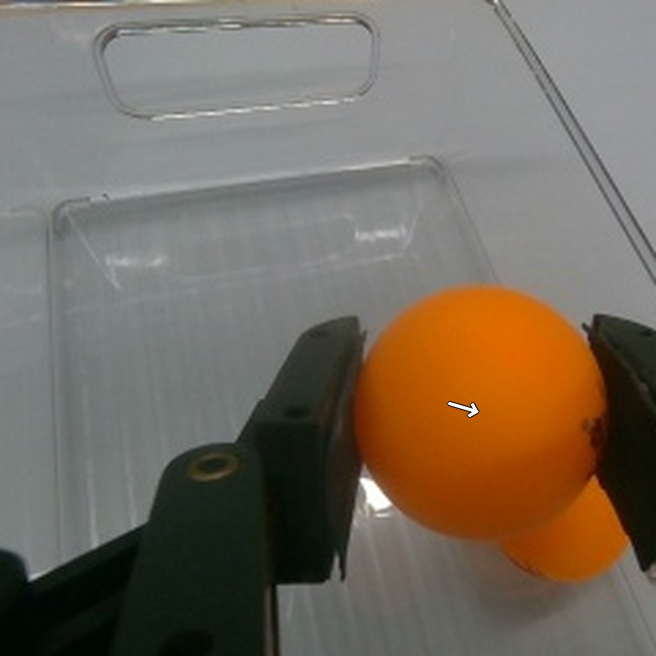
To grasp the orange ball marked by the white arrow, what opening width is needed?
Approximately 1.4 in.
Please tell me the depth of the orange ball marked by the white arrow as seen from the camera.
Its depth is about 3.1 in.
